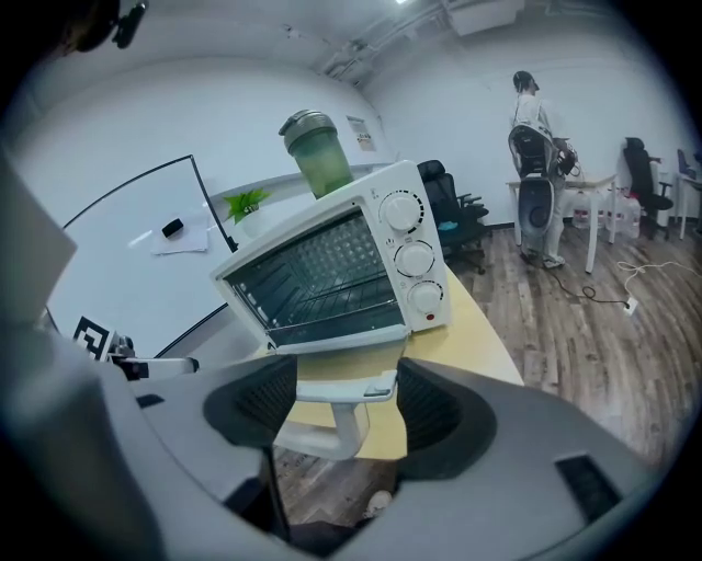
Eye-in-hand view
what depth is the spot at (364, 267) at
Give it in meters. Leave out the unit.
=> 0.50
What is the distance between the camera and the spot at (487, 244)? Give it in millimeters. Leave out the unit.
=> 1889
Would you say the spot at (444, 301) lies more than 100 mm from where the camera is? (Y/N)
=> Y.
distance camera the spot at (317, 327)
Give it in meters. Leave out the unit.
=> 0.32
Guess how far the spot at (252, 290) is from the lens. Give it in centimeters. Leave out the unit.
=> 36
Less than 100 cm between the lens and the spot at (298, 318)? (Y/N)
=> Y.
